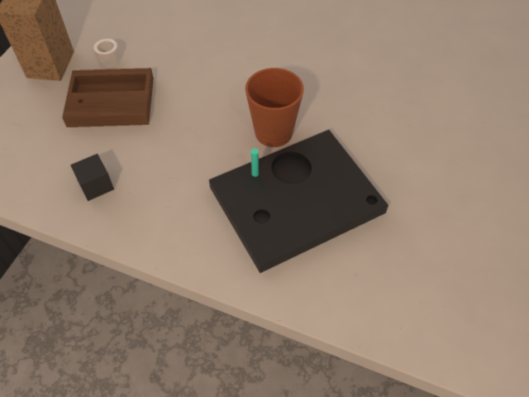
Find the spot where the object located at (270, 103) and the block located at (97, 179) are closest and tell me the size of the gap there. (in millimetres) approx. 185 mm
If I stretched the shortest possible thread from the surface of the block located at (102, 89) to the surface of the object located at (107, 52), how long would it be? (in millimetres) approx. 22 mm
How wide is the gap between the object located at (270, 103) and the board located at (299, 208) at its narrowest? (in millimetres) approx. 14 mm
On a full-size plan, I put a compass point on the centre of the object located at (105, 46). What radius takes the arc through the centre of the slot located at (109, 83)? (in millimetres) approx. 67 mm
